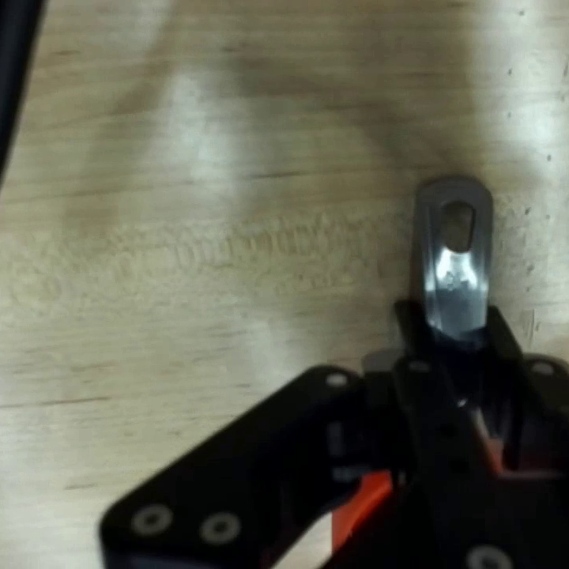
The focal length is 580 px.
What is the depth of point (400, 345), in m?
0.159
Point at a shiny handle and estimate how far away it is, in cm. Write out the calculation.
Pixel: (456, 285)
Edges: (450, 345), (455, 176)
Span in the image = sqrt((455 - 450)^2 + (345 - 176)^2) = 169 px
Physical span ≈ 4.4 cm
Depth = focal length * physical span / span in the image = 580 * 4.4 / 169 = 15.1 cm
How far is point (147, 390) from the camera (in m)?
0.172
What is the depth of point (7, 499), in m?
0.181
